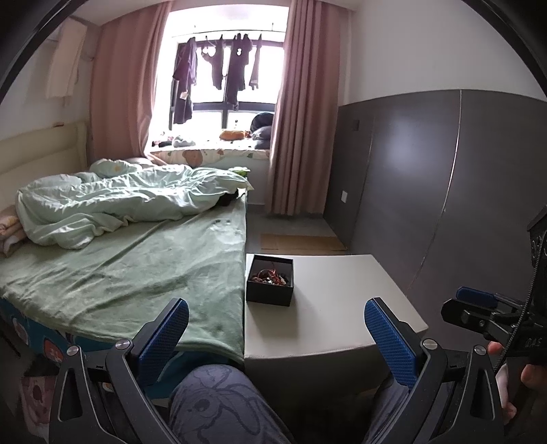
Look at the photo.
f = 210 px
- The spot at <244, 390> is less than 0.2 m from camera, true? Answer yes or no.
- No.
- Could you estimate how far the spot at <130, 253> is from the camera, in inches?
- Approx. 22 in.
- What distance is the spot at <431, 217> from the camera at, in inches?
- Approx. 30 in.
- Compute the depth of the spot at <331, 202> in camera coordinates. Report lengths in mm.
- Approx. 1951 mm.
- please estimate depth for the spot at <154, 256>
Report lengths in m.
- Approx. 0.57 m.
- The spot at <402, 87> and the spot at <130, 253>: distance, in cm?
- Approx. 153 cm.
